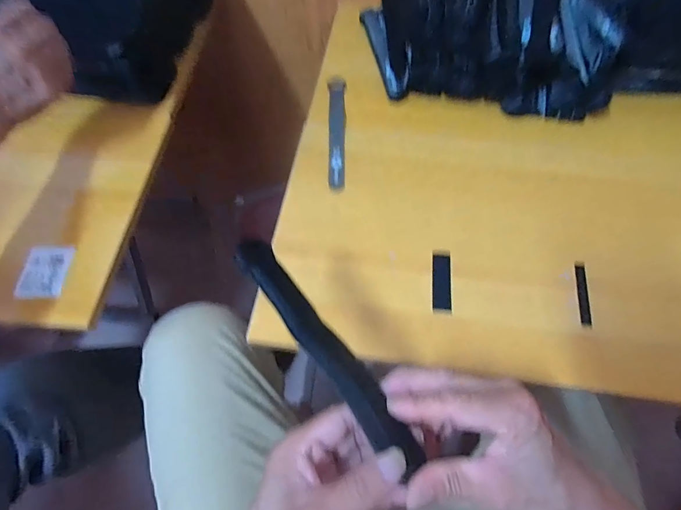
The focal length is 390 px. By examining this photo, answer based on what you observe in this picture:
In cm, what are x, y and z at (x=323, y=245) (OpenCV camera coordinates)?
(-1.9, -1.0, 43.8)

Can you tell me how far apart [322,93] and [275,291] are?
1.221 ft

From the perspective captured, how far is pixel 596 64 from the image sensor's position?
1.531ft

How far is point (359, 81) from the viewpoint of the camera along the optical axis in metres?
0.56

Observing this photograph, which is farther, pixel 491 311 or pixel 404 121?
pixel 404 121

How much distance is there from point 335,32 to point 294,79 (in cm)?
21.3

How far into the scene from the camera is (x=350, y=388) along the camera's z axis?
263 mm

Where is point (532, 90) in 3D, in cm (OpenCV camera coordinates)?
(24.8, -21.1, 49.8)

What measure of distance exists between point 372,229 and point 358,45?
0.32 m

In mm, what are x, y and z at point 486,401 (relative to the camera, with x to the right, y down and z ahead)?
(92, 92, 244)

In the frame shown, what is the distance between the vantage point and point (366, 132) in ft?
1.69

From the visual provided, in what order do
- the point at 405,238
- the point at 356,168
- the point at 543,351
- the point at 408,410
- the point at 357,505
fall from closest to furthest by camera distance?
1. the point at 357,505
2. the point at 408,410
3. the point at 543,351
4. the point at 405,238
5. the point at 356,168

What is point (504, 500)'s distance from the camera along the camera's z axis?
232 mm

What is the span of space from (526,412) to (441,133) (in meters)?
0.37

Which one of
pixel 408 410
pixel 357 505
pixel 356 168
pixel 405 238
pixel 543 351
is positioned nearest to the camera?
pixel 357 505

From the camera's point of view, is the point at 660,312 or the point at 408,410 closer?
the point at 408,410

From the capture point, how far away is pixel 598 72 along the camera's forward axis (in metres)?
0.47

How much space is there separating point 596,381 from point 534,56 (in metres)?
0.38

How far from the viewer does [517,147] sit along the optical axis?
1.642 ft

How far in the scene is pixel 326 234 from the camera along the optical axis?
0.45m

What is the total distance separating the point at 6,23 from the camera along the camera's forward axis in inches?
15.04

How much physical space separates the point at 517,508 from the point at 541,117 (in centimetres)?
46.9

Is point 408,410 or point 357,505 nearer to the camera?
point 357,505
